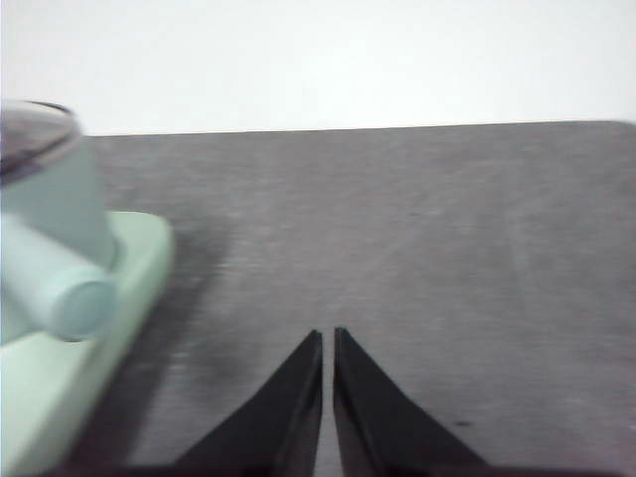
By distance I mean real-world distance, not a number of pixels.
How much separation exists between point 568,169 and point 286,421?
0.554m

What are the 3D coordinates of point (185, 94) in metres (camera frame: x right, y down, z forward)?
(-0.216, -0.218, 0.689)

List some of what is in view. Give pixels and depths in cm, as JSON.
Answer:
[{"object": "steamer", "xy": [45, 189], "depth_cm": 23.0}]

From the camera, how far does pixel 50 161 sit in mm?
233

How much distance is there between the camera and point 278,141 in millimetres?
665

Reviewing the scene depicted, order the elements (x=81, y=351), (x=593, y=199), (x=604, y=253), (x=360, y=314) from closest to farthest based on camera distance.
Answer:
(x=81, y=351) → (x=360, y=314) → (x=604, y=253) → (x=593, y=199)

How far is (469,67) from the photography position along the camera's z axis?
64.4cm

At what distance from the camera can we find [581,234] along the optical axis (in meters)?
0.409

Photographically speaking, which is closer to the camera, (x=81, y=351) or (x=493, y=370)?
(x=81, y=351)

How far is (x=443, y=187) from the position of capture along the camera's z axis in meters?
0.506

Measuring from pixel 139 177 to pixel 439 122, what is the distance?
1.435ft

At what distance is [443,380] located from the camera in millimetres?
273

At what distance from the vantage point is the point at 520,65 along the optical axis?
0.639 meters

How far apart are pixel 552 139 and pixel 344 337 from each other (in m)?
0.612

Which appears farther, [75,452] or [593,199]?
[593,199]

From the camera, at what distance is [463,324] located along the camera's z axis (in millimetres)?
313

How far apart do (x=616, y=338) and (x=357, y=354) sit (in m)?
0.270

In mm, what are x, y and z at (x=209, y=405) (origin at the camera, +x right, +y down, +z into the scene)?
(-68, 99, 264)
